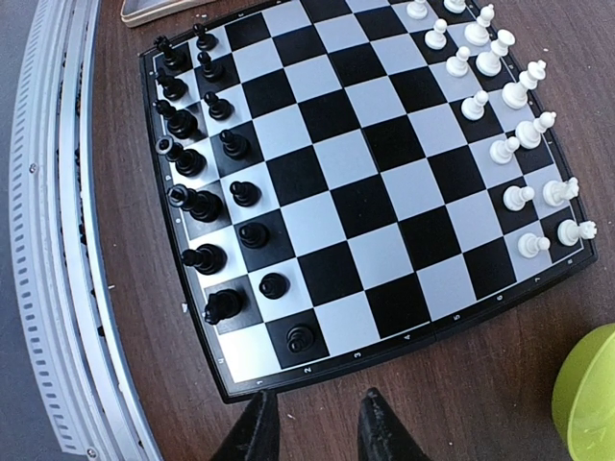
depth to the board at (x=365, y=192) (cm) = 19
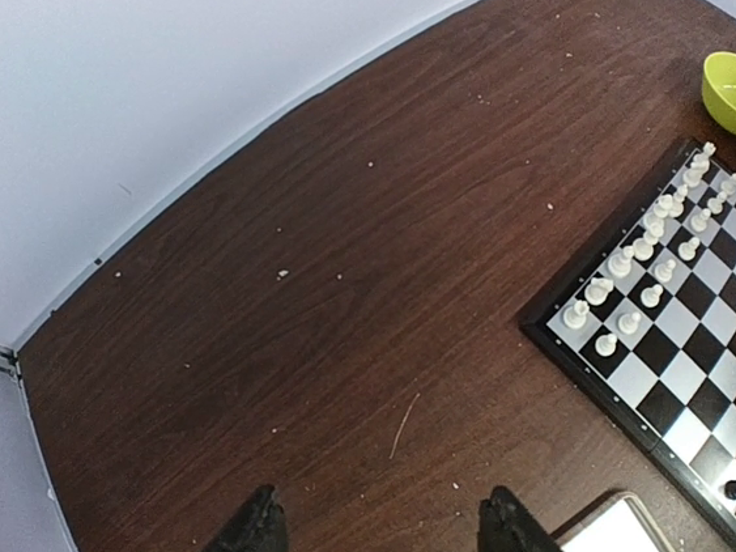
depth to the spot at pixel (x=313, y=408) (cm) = 35
